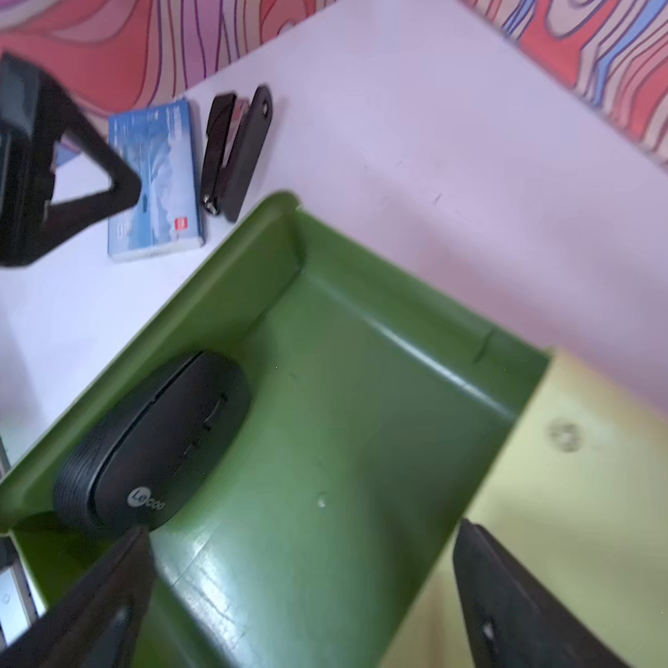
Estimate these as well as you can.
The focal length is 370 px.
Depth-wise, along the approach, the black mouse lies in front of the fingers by 5.8 centimeters.
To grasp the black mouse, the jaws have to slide left.
